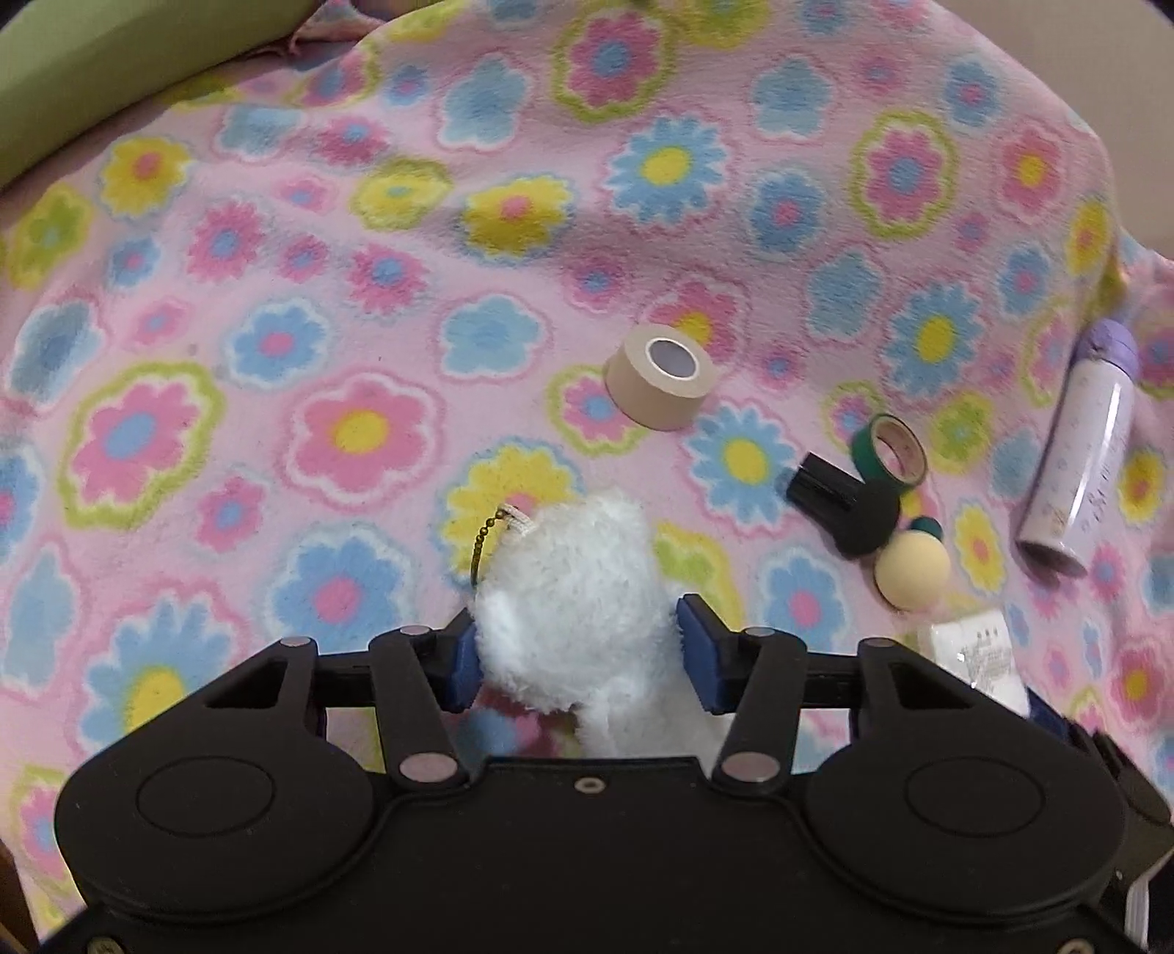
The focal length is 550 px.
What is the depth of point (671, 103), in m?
0.25
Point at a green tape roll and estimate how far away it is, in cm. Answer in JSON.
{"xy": [888, 458], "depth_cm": 29.5}
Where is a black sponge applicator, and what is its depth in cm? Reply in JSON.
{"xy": [851, 505], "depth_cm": 23.0}
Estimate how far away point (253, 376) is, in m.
0.19
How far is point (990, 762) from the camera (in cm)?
5.0
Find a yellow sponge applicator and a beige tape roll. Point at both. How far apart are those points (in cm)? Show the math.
Yellow sponge applicator: at (912, 571), depth ≈ 21.6 cm
Beige tape roll: at (660, 376), depth ≈ 24.0 cm
Offset across the image ≈ 14.4 cm
Depth offset = 24.0 - 21.6 = 2.4 cm
Straight-line distance = √(offset across the image² + depth offset²) = √(14.4² + 2.4²) = 14.6 cm
